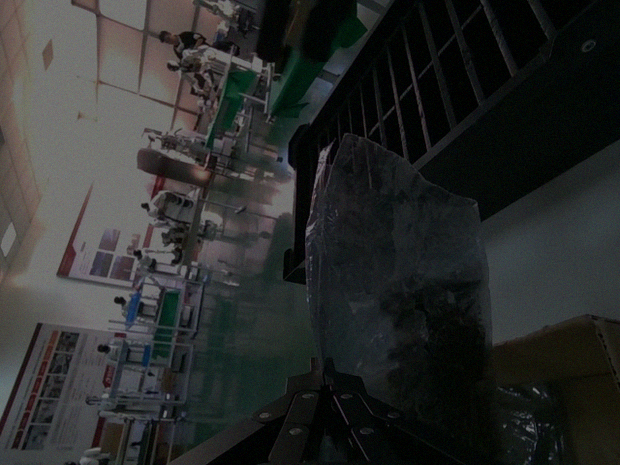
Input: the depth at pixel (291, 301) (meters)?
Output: 3.10 meters
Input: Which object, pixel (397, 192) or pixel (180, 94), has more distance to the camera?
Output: pixel (180, 94)
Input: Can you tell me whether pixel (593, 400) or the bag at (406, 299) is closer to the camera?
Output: the bag at (406, 299)
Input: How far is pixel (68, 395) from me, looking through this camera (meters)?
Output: 5.91 meters
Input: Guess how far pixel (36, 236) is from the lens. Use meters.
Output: 6.67 meters
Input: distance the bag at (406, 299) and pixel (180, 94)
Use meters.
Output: 8.01 meters
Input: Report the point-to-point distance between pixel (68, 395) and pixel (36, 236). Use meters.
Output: 2.81 meters
